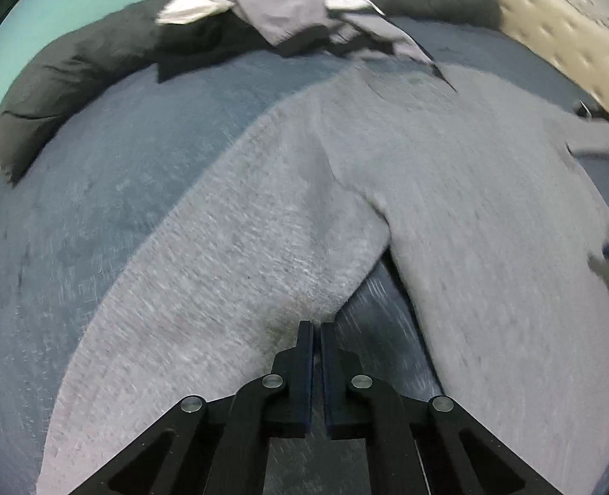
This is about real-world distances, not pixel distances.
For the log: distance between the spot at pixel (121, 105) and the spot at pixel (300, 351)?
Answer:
Straight line: 0.527 m.
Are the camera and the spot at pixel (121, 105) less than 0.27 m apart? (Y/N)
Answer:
N
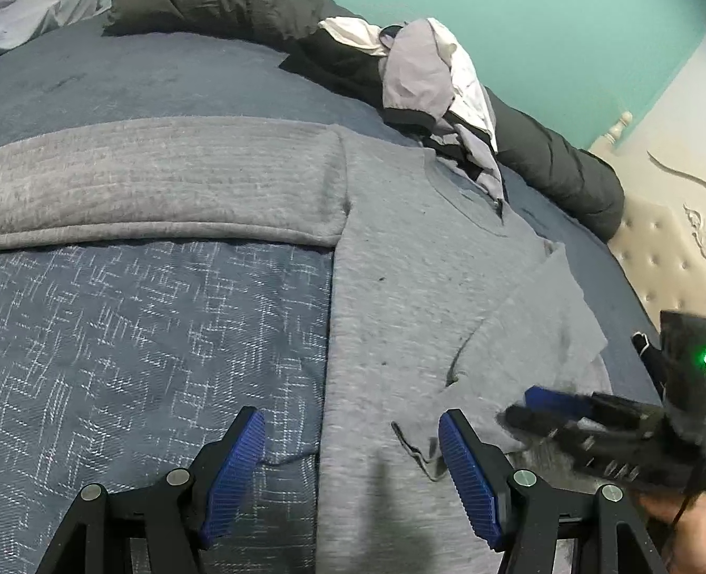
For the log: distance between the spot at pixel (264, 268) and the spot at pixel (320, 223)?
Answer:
Straight line: 0.065 m.
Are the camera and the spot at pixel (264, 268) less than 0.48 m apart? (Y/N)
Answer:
Y
